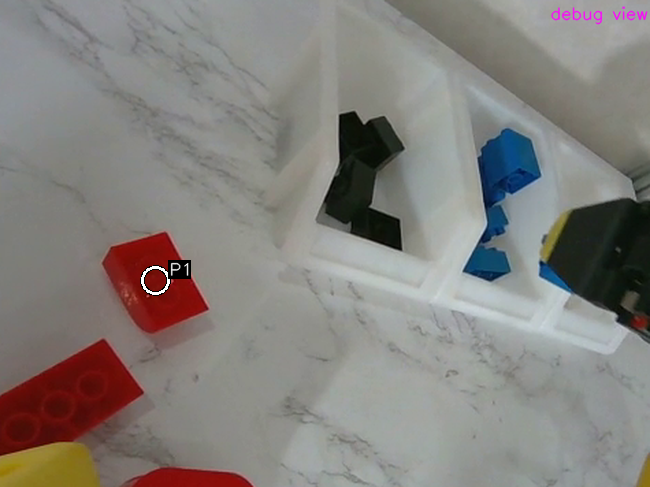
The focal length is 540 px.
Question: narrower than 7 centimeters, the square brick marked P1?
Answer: Yes.

